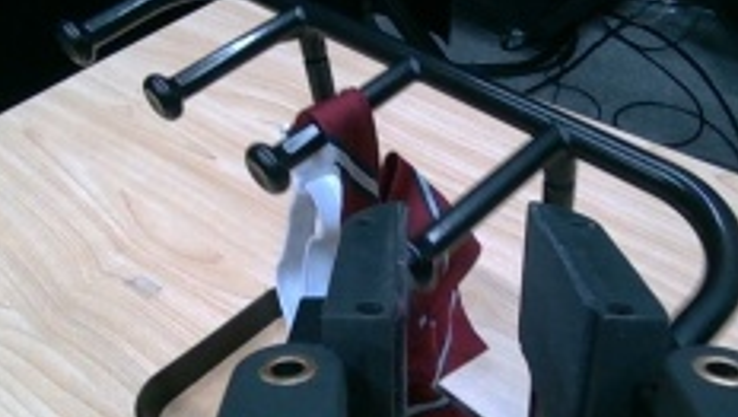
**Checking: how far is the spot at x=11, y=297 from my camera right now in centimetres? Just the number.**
39.5

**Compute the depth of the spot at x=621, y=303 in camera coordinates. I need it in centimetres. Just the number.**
7.5

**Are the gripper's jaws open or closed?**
The gripper's jaws are open.

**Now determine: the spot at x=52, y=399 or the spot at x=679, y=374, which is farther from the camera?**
spot at x=52, y=399

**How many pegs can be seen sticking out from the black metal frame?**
Four pegs can be seen.

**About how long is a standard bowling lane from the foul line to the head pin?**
About 18 metres (60 feet).

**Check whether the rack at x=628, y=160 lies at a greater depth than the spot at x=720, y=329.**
Yep.

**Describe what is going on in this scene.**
A black metal rack with pegs stands on a light wooden surface, with a dark red and white strip of fabric hanging from it. A dark gripper is in the foreground, near the fabric. Black cables lie on the floor in the background.

